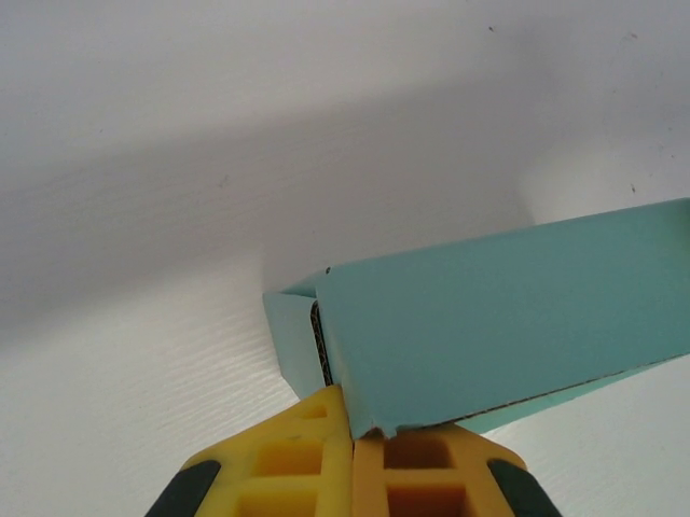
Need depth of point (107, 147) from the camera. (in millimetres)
172mm
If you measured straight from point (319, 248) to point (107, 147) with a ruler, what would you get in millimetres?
98mm
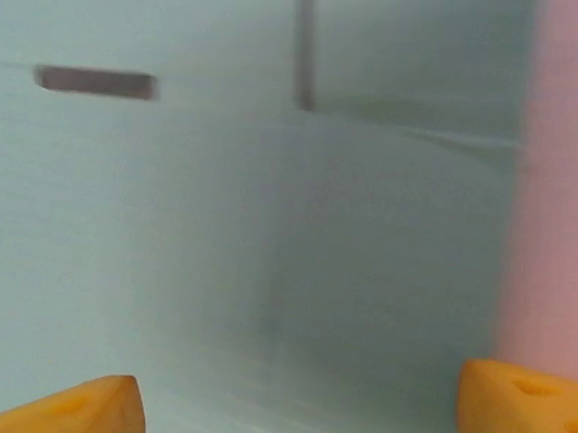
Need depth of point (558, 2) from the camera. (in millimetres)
95mm
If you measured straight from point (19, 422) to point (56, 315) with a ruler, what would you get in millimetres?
79mm
